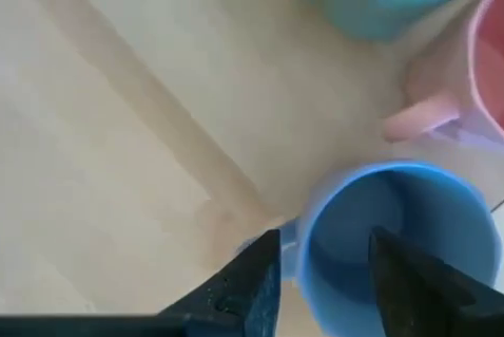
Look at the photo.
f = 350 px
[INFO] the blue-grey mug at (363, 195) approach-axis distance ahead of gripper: 11.1 cm
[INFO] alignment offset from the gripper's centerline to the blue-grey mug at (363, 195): 3.4 cm right, then 2.5 cm down
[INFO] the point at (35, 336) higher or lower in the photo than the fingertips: lower
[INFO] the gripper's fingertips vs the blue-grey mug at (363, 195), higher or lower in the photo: lower
